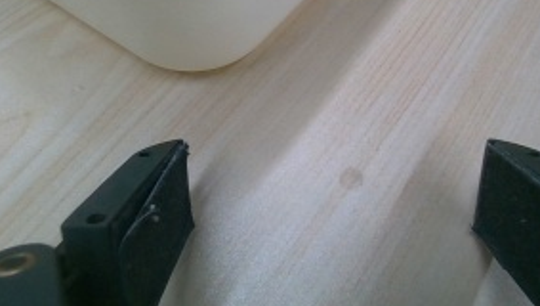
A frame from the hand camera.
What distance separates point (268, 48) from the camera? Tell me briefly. Estimated at 131 millimeters.
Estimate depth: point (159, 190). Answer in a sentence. That's 77 millimeters.
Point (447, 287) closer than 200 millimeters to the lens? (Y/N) Y.
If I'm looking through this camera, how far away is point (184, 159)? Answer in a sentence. I'd estimate 90 millimeters.
